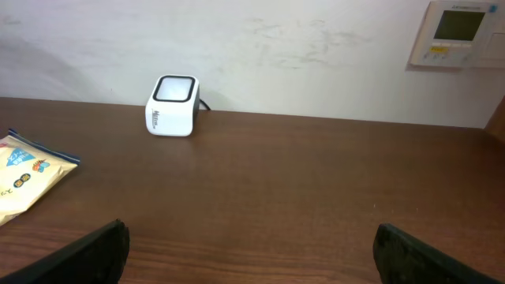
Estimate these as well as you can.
Cutting the photo along a vertical line between the white scanner and the yellow packet at (34, 166), which half, left or right, would the white scanner end up in?
a. right
b. left
Answer:
a
If the image were flipped so that left becomes right, which side of the yellow packet at (34, 166) would the white scanner be on, left or right?
a. left
b. right
Answer:
a
